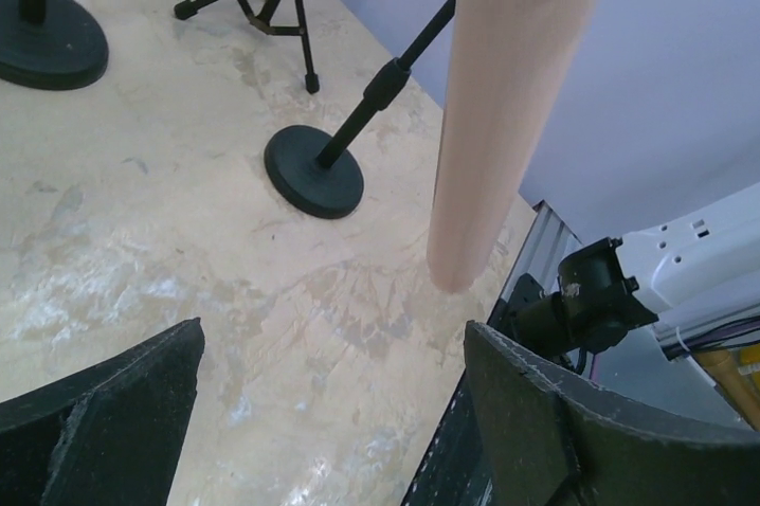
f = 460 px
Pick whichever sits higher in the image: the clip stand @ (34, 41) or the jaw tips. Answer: The clip stand @ (34, 41)
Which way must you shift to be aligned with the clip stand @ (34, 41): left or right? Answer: Left
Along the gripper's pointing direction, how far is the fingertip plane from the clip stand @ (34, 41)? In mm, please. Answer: 274 mm
